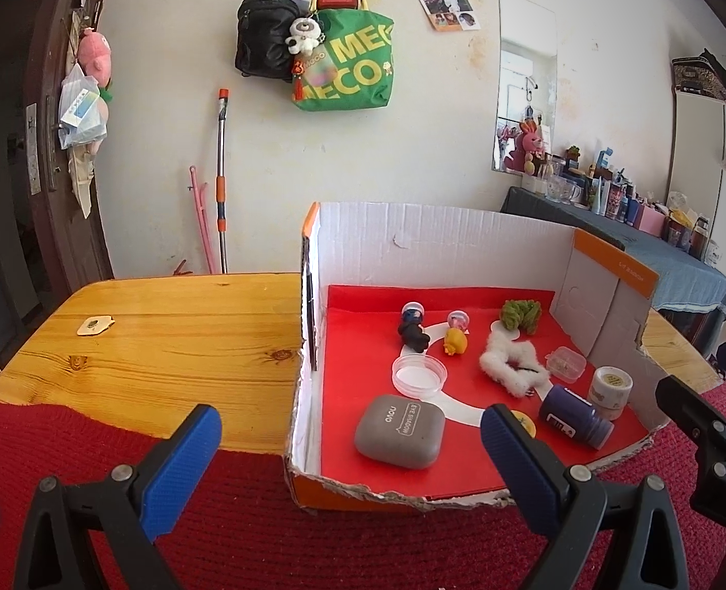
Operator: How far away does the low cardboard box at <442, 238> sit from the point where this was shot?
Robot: It's about 28.9 cm away.
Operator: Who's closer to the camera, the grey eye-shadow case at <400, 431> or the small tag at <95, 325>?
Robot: That would be the grey eye-shadow case.
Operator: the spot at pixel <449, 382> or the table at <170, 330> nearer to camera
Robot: The spot at pixel <449, 382> is nearer.
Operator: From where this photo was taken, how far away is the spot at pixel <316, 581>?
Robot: I'd estimate 10.1 cm.
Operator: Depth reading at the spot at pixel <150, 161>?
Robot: About 100.2 cm.
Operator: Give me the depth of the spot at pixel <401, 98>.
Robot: That's 100.1 cm.
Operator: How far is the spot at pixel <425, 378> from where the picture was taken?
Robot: It's 23.1 cm away.
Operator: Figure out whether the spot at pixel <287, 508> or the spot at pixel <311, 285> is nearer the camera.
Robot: Going with the spot at pixel <287, 508>.
